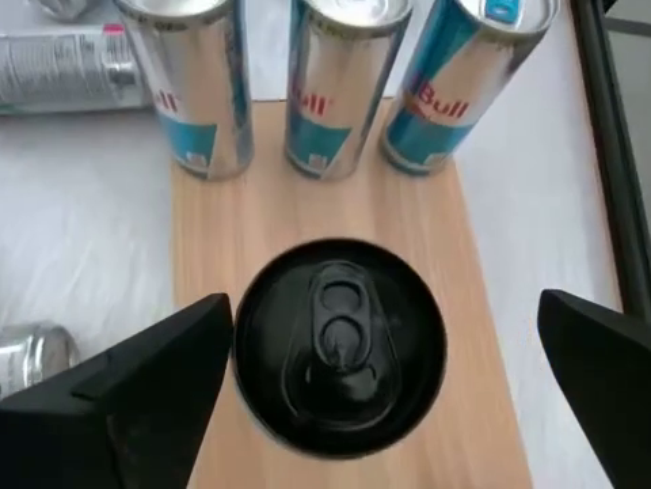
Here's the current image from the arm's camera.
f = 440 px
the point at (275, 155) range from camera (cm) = 29.7
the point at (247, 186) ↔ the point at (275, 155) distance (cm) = 3.0
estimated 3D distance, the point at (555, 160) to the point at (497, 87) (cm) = 20.7
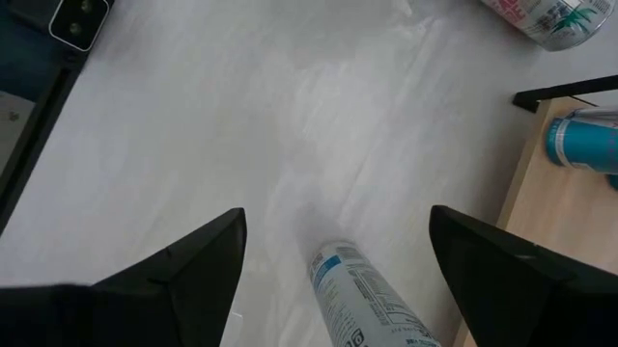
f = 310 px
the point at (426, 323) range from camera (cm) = 33.3
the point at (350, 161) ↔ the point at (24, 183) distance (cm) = 27.9
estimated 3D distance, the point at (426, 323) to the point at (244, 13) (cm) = 35.3
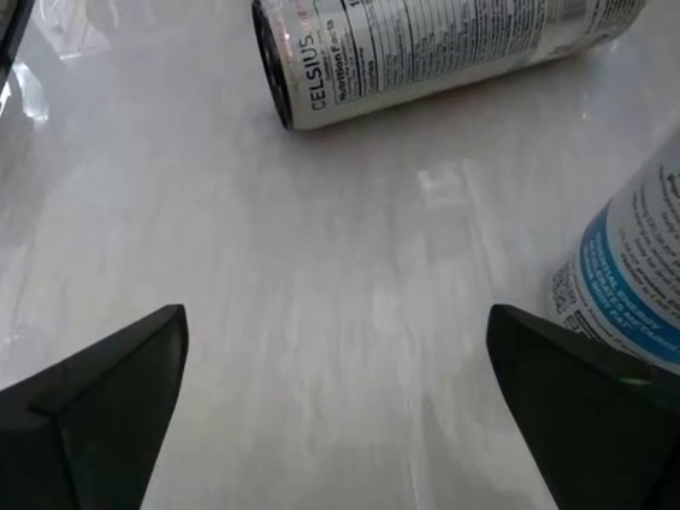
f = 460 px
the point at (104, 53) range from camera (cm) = 25.0
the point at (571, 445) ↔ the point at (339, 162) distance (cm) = 15.2
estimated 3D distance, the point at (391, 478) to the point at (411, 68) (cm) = 14.9
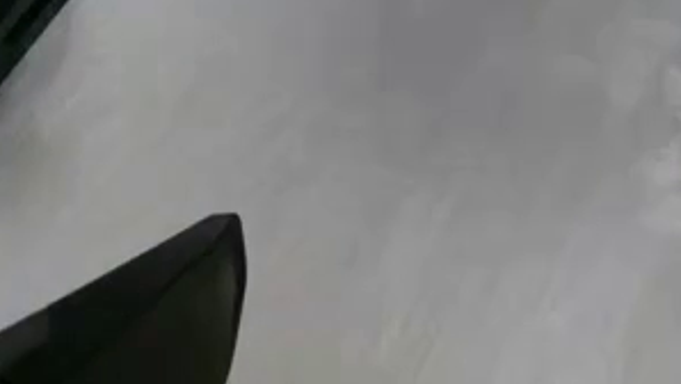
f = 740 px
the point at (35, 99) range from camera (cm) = 29.6
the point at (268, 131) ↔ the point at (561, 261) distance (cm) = 11.9
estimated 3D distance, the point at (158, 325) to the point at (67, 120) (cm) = 23.2
